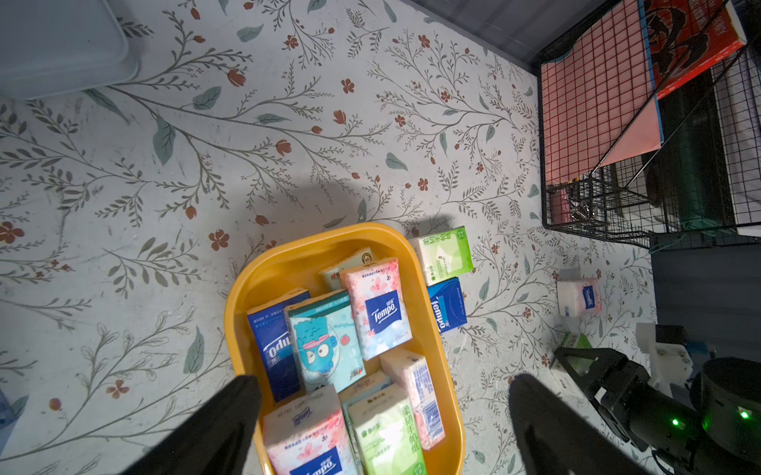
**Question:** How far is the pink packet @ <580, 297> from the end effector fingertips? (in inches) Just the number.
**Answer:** 17.2

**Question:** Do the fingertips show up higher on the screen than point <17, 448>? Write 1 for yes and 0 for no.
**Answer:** 1

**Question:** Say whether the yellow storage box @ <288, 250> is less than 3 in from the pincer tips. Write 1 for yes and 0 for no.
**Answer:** 0

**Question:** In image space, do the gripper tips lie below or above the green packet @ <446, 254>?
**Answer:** below

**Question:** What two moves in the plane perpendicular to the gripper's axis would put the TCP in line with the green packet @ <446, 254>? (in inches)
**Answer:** right: 3.0 and down: 2.6

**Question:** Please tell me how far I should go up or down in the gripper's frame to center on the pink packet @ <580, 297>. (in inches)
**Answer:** down: 6.8

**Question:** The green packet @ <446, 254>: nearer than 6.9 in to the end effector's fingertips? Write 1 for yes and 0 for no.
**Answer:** 0

